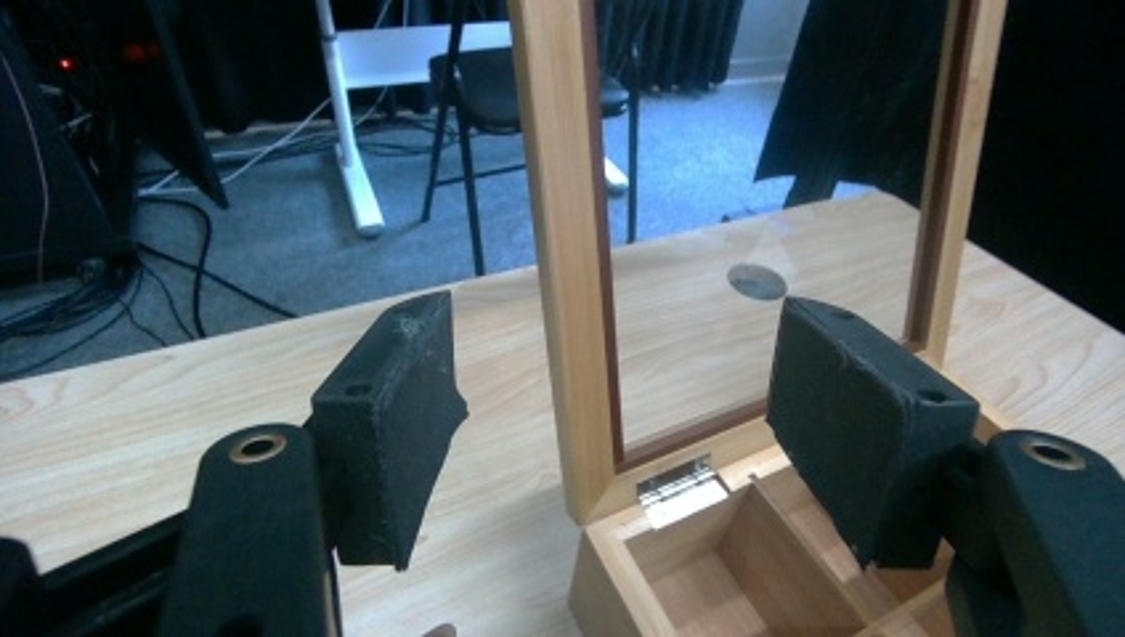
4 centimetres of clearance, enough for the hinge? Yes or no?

yes

